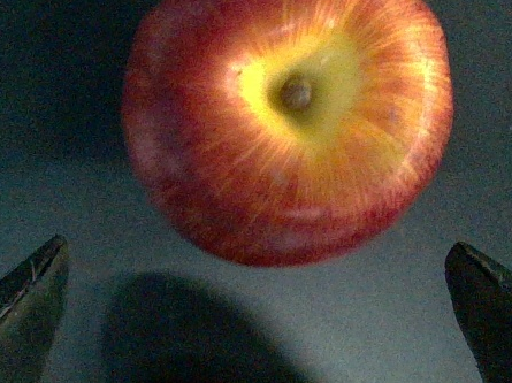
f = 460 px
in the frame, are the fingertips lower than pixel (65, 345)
no
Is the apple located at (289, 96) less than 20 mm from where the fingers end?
no
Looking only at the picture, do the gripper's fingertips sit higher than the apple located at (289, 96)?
no
